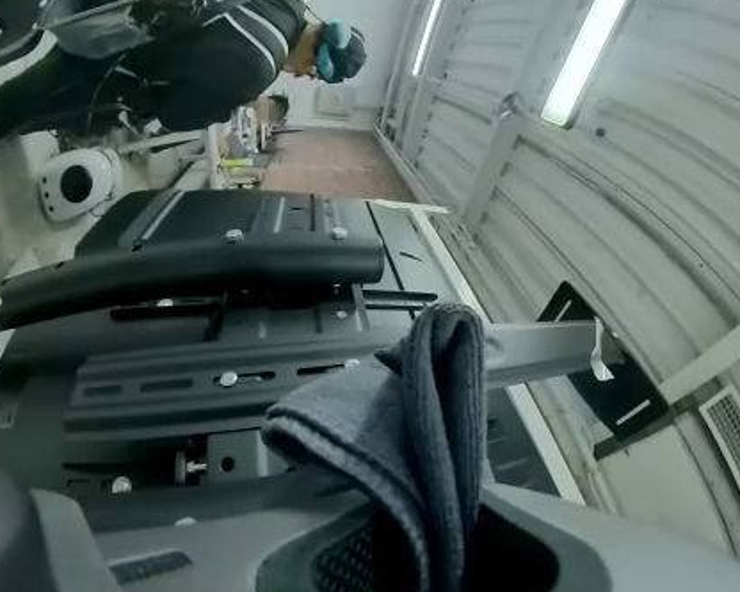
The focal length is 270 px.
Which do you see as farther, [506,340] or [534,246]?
[534,246]

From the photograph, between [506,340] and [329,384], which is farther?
[506,340]

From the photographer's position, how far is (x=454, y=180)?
2.792 meters

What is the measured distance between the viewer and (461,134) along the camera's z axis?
2620 mm

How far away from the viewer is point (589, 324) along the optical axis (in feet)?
0.896

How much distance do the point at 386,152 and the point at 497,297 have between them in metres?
3.239

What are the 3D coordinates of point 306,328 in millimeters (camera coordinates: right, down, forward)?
(-54, 26, 230)

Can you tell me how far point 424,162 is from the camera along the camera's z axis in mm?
3562

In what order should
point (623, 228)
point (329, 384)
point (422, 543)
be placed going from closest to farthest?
1. point (422, 543)
2. point (329, 384)
3. point (623, 228)

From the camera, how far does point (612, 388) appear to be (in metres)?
0.258

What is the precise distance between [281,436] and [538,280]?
1.966 m

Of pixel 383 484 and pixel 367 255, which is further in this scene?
pixel 367 255

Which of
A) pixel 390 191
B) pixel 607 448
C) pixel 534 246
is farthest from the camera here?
pixel 390 191

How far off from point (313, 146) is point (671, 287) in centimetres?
427.6

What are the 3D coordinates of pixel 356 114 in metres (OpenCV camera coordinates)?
(-0.351, -3.170, 4.520)

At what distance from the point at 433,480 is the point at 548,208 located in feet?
6.541

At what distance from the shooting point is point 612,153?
104.9 centimetres

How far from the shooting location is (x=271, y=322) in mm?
230

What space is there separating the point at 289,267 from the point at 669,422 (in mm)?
1334

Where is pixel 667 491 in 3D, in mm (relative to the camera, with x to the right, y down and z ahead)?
(1105, 706, 437)

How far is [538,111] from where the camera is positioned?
1573mm

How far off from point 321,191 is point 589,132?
2288 millimetres

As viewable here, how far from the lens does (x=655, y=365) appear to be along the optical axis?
0.791 m
